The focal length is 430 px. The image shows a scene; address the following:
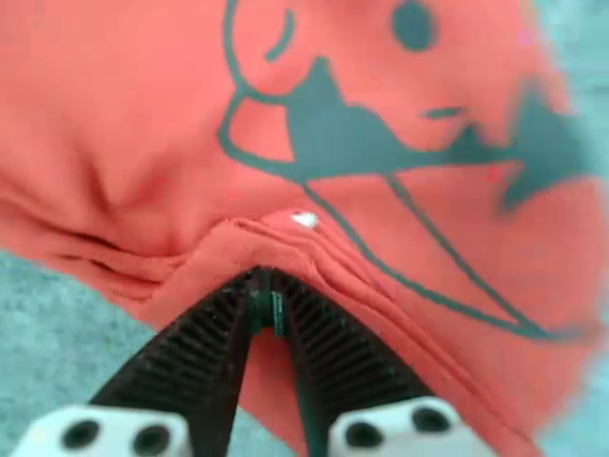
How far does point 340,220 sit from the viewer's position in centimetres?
12.6

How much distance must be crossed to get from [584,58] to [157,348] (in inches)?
4.90

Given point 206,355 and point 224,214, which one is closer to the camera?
point 206,355

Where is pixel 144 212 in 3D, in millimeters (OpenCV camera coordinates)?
(-46, -3, 128)

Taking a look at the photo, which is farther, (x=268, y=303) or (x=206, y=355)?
(x=268, y=303)

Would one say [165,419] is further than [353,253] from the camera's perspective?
No

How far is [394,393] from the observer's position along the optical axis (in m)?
0.087

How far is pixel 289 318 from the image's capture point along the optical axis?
0.363 ft

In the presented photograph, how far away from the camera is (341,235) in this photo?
12.7cm

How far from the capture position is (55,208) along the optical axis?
0.127 metres

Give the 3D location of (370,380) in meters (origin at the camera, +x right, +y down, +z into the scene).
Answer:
(0.015, 0.033, 0.090)

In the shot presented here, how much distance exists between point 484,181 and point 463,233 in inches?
0.62

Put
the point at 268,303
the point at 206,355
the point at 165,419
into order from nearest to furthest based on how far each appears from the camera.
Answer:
the point at 165,419 < the point at 206,355 < the point at 268,303

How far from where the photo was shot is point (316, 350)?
0.099 m

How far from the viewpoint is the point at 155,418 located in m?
0.075

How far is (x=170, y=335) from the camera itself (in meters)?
0.100

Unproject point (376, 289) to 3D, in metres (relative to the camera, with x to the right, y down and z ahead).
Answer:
(0.023, 0.020, 0.128)

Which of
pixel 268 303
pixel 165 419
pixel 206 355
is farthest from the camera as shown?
pixel 268 303

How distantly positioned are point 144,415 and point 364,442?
0.039 m

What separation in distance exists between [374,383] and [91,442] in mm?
53

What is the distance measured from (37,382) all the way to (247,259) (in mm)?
106

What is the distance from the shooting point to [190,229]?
0.129 metres

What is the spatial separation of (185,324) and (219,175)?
4.3 cm
